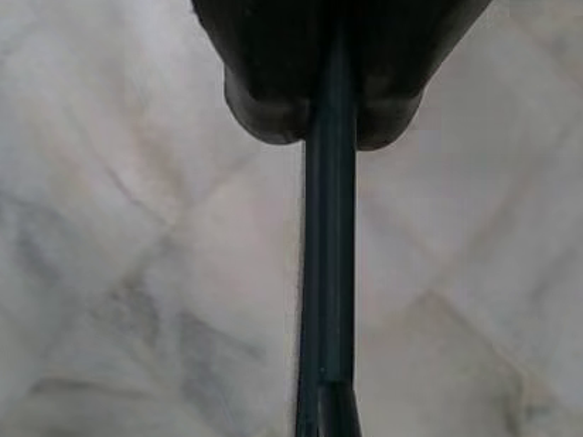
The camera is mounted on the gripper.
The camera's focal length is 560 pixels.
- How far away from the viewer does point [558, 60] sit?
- 23.7 in
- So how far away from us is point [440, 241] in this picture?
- 25.9 in
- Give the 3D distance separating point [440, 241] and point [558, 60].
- 9.5 in
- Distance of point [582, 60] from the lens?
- 23.7 in
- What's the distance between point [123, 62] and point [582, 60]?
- 20.3 in
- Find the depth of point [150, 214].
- 26.5 in
